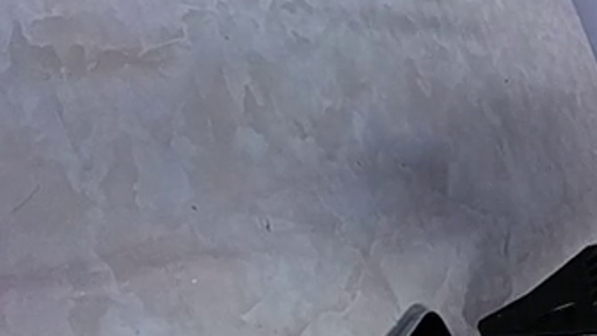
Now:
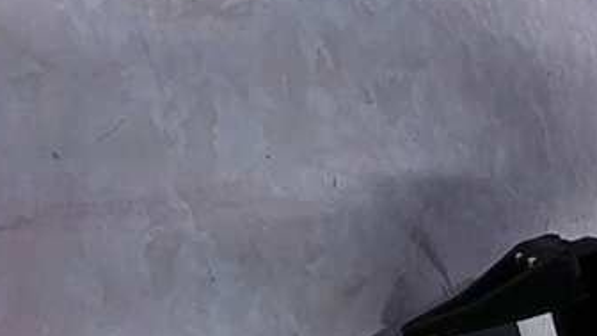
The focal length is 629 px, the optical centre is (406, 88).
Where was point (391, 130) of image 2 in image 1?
[330, 163]
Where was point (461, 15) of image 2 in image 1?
[406, 30]
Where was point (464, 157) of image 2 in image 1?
[413, 181]
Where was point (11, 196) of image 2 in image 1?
out of view
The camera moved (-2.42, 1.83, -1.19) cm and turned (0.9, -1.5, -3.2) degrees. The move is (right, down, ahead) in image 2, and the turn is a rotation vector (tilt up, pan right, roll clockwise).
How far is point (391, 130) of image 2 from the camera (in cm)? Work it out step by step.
Match in image 1: (330, 163)
Lens distortion: small
Corrected for the turn = (330, 163) rotated by (-0.9, 1.5, 3.2) degrees = (342, 169)
Shift in x = 342 - 391 = -49 px
Pixels from centre = 342 - 406 = -64 px
Depth = (focal length * move right - pixels from centre * move ahead) / shift = (629 * (-2.42) - (-64) * (-1.19)) / (-49) = (-1522.18 - 76.16) / (-49) = -1598.34 / (-49) = 32.6 cm
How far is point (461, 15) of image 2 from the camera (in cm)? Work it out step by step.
Match in image 1: (406, 30)
Lens distortion: small
Corrected for the turn = (406, 30) rotated by (-0.9, 1.5, 3.2) degrees = (425, 40)
Shift in x = 425 - 461 = -36 px
Pixels from centre = 425 - 406 = 19 px
Depth = (focal length * move right - pixels from centre * move ahead) / shift = (629 * (-2.42) - 19 * (-1.19)) / (-36) = (-1522.18 - (-22.61)) / (-36) = -1499.57 / (-36) = 41.7 cm
